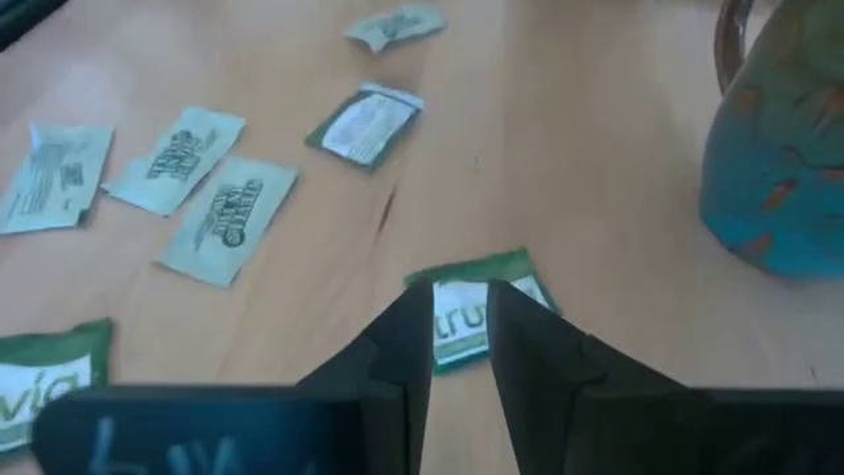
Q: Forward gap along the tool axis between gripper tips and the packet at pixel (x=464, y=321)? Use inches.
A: ~1.5 inches
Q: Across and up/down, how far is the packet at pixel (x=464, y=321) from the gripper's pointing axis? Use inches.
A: 0.2 inches to the right, 1.1 inches down
